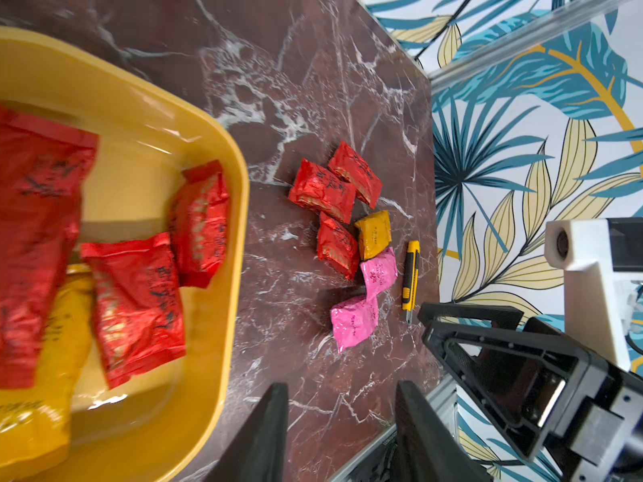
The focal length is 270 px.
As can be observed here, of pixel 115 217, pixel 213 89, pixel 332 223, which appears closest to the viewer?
pixel 115 217

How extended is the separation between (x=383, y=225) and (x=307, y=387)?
24.6 cm

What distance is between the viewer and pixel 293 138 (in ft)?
1.175

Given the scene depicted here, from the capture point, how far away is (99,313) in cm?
18.9

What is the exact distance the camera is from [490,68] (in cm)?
63.8

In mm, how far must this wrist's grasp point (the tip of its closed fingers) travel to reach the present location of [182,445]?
171

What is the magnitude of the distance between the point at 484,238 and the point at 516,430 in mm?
576

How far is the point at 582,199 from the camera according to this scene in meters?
0.504

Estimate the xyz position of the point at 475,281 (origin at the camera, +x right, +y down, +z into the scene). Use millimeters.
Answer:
(387, 96, 648)

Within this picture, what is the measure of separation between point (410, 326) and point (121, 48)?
563 mm

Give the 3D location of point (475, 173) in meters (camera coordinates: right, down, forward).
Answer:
(0.391, -0.160, 0.655)

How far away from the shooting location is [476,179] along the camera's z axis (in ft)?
2.146

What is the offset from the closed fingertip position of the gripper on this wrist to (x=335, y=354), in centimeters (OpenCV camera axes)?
(1.4, 10.3, 29.3)

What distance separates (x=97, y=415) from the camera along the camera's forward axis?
209 mm

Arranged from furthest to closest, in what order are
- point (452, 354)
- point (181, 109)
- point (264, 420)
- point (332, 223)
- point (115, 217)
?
point (332, 223), point (115, 217), point (181, 109), point (452, 354), point (264, 420)

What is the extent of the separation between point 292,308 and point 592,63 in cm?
72.8

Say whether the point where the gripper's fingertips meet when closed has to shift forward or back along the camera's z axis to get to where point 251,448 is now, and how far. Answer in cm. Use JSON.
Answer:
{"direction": "back", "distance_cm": 2.9}

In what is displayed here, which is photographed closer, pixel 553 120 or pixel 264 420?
pixel 264 420

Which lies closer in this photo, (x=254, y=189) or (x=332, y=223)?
(x=254, y=189)

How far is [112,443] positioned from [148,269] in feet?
0.386

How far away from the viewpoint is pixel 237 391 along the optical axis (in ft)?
0.943

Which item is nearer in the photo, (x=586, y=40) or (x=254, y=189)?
(x=254, y=189)

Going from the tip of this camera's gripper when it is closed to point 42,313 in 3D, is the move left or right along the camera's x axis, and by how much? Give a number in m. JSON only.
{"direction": "left", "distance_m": 0.159}

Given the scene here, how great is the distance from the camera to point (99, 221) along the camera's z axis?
21.7 cm

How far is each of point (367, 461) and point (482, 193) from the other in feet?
1.924

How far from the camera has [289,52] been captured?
36.1cm

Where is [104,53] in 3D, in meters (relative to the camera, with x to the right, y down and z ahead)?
(-0.172, -0.140, 0.228)
